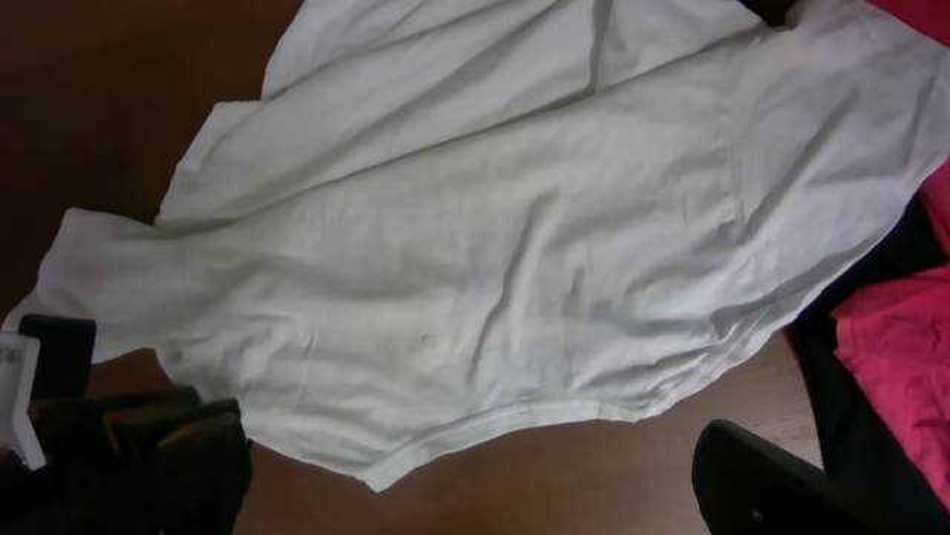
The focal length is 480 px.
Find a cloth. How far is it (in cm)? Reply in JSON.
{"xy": [869, 467], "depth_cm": 32.4}
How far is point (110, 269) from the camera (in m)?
0.392
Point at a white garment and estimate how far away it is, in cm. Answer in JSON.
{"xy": [532, 198], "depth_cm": 37.3}
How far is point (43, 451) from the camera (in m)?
0.250
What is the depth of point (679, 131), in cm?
35.6
